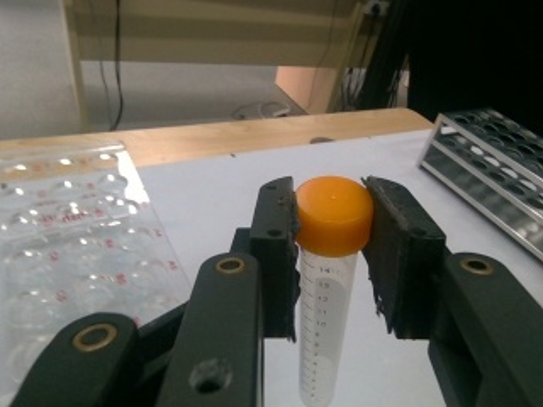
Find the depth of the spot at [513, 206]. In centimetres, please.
37.2 centimetres
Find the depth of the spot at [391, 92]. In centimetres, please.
150.6 centimetres
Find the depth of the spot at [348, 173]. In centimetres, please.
41.1 centimetres
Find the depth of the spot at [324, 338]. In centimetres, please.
11.0 centimetres
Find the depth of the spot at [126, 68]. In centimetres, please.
215.8 centimetres
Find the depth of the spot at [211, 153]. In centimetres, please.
42.6 centimetres
